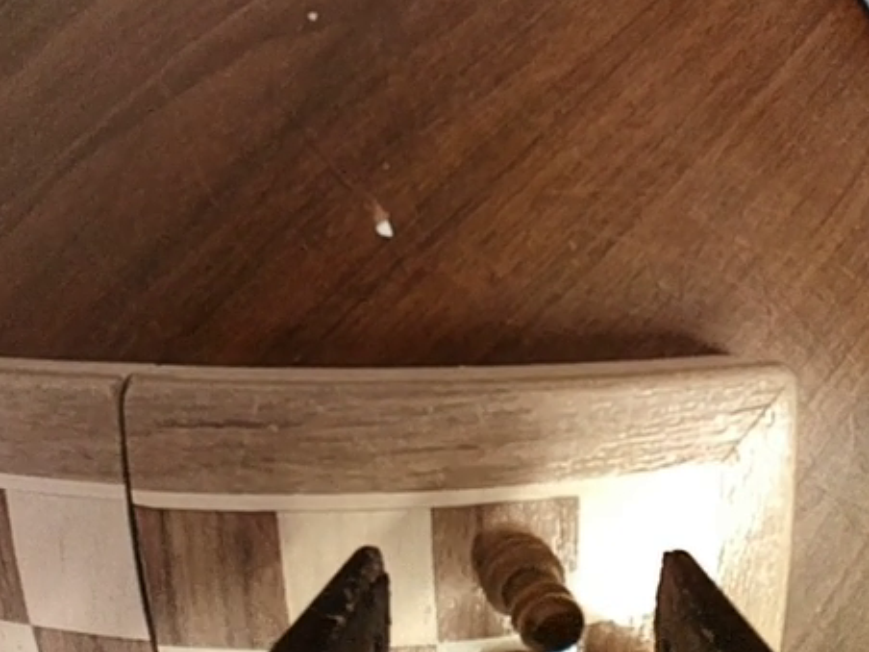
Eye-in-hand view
the dark brown chessman near (520, 572) separation from fingertips - 1.7 centimeters.
